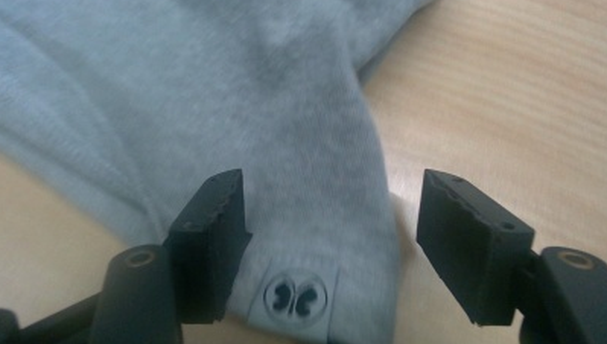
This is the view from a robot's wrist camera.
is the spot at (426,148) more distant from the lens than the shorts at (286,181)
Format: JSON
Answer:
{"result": true}
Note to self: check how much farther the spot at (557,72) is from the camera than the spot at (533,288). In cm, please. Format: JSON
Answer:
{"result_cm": 6.9}
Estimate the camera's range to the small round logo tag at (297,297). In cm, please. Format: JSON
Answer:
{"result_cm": 8.8}
